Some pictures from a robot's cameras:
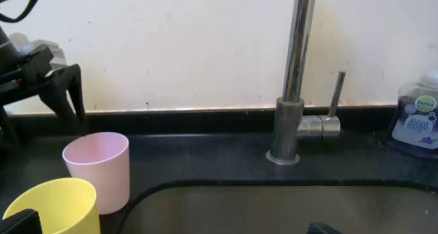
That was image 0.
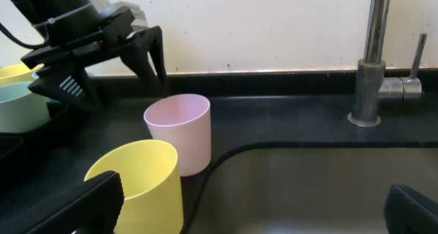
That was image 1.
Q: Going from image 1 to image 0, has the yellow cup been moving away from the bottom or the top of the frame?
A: the top
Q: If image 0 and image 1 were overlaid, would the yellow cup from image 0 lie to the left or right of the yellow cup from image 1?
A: left
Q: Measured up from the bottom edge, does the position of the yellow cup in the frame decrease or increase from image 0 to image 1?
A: increase
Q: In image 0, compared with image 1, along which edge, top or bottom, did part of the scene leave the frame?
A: bottom
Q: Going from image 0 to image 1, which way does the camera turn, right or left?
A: left
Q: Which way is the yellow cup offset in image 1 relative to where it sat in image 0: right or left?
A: right
